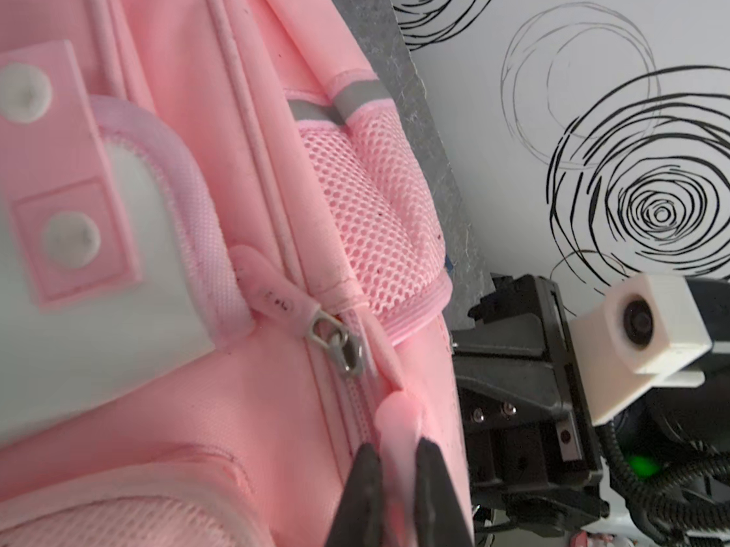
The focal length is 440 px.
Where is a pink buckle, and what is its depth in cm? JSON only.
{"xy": [23, 93], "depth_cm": 9.1}
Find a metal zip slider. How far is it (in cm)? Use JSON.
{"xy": [271, 294], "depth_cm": 10.4}
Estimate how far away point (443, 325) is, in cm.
15.2
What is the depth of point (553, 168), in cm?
62.1
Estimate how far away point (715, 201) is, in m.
0.545
